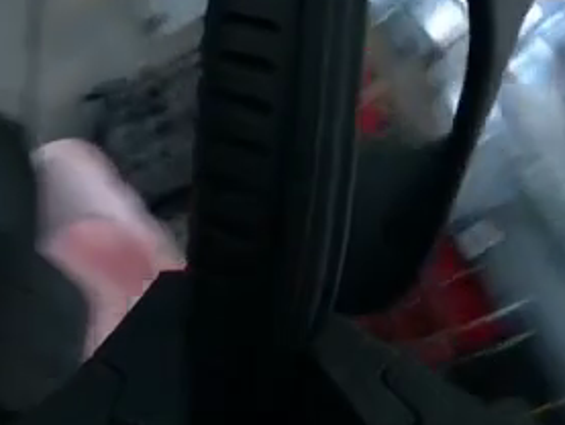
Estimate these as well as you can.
Measured from the camera, the point at (494, 334) is 4.8 m away.
Measured in 3D, the distance from the point at (525, 242) to the point at (117, 101) is 2.8 m.
As far as I can tell, the point at (117, 101) is 3.7 m from the camera.
In camera coordinates, the point at (433, 340) has a depth of 4.9 m.
Along the camera's viewing axis, the point at (158, 123) is 3.6 m out.
The scene depth at the point at (525, 242) is 4.7 m.
The point at (494, 334) and the point at (229, 244) are 5.0 m apart.
